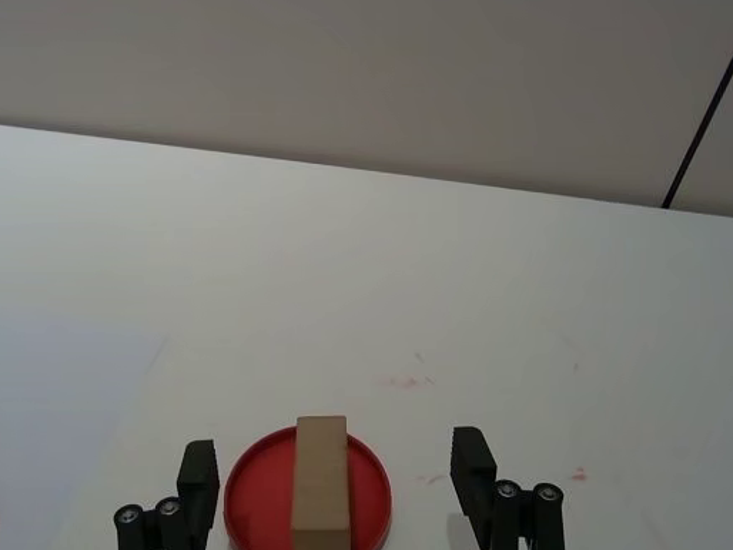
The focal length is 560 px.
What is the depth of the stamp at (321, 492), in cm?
17.6
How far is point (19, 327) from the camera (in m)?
0.29
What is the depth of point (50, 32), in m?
0.39
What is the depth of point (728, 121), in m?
0.32
